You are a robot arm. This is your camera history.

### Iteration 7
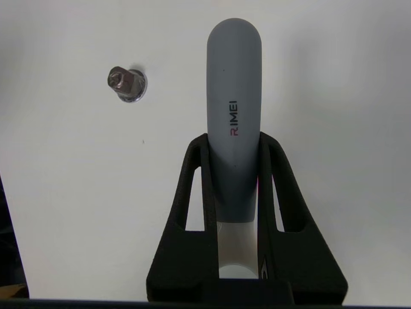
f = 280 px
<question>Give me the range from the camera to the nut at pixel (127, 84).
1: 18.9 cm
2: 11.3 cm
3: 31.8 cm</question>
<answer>3: 31.8 cm</answer>

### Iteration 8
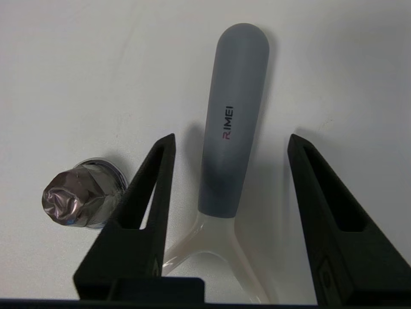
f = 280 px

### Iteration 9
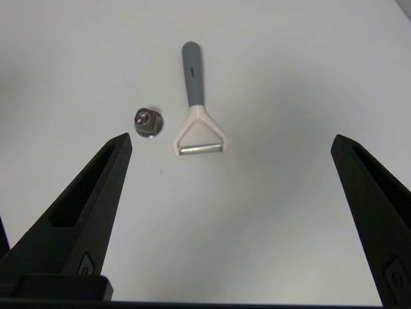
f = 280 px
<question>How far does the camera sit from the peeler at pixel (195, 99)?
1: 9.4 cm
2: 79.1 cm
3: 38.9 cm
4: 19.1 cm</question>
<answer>3: 38.9 cm</answer>
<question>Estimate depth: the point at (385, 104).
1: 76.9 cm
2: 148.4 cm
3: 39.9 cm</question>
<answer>3: 39.9 cm</answer>
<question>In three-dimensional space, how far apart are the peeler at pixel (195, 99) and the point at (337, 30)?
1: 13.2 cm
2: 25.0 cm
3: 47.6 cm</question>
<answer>2: 25.0 cm</answer>
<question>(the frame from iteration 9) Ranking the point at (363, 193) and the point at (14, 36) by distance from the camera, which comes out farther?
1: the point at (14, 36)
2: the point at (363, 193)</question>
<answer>1: the point at (14, 36)</answer>
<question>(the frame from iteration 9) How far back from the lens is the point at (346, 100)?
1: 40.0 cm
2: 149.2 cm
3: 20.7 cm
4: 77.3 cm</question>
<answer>1: 40.0 cm</answer>
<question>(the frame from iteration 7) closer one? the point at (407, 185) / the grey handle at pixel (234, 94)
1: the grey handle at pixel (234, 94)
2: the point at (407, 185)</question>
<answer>1: the grey handle at pixel (234, 94)</answer>
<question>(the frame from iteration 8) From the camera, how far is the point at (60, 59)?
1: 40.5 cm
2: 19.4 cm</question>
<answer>2: 19.4 cm</answer>
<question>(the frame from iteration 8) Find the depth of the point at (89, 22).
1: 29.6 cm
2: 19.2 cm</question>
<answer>2: 19.2 cm</answer>
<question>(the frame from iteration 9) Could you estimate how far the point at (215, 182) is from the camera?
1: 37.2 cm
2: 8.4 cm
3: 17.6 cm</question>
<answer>1: 37.2 cm</answer>
